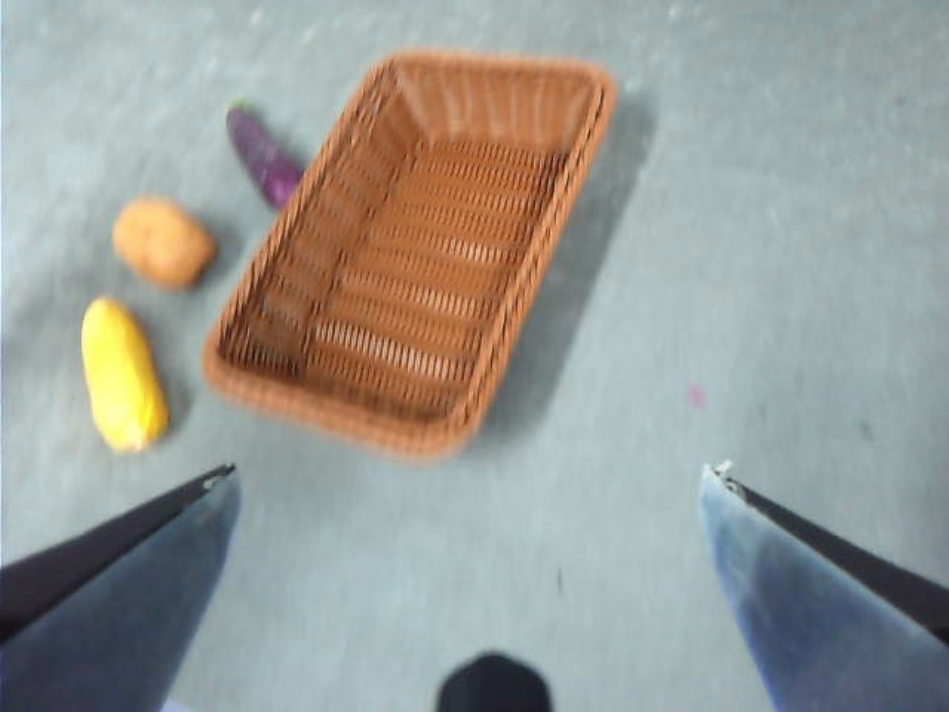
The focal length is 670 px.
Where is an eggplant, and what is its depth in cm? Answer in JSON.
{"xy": [275, 171], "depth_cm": 50.2}
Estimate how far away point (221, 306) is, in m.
0.514
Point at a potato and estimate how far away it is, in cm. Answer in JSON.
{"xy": [159, 241], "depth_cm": 48.9}
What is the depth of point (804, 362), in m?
0.389
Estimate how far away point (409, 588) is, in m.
0.382
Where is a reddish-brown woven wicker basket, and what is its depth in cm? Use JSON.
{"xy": [371, 322], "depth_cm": 46.2}
